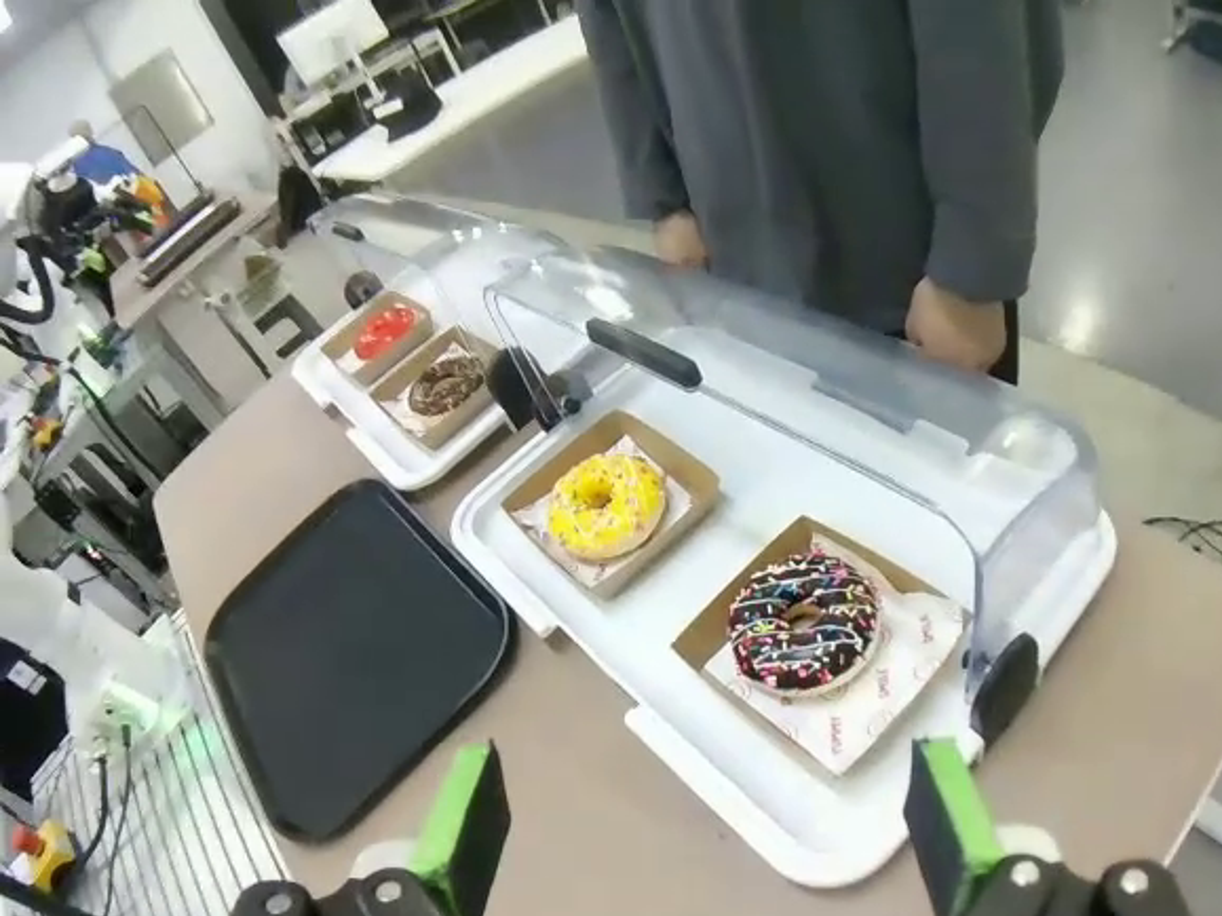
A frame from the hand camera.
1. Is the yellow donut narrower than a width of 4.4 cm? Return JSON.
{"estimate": false}
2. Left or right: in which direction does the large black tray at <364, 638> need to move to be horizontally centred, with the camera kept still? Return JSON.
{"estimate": "right"}
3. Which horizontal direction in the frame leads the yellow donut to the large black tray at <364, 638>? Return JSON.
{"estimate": "left"}
